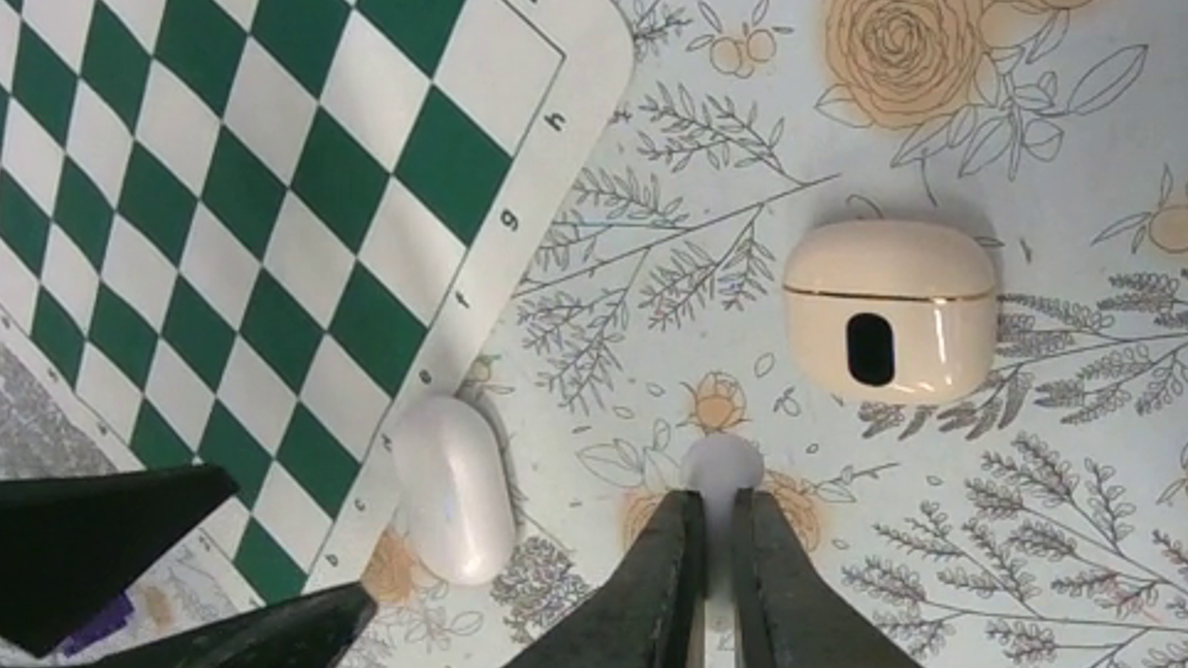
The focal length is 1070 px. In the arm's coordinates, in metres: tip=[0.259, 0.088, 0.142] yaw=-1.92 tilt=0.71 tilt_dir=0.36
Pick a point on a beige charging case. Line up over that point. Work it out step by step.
Beige charging case: at (893, 282)
Going straight down, the gripper lands at: (977, 302)
Error right in the image ≈ -0.018 m
Error up in the image ≈ 0.004 m
Image right, in the arm's axes = (cos(yaw), sin(yaw)) = (cos(-1.92), sin(-1.92)) = (-0.342, -0.940)
Image up, in the arm's axes = (-sin(yaw), cos(yaw)) = (0.940, -0.342)
Move = error right * image right + error up * image up = -0.018 * (-0.342, -0.940) + 0.004 * (0.940, -0.342) = (0.010, 0.016) m
Goal = tip + move = (0.259, 0.088) + (0.010, 0.016) = (0.269, 0.104) m
Distance to move = sqrt(0.010^2 + 0.016^2) = 0.019 m
Already lined up (within 0.02 m)? 0.019 < 0.02, so yes
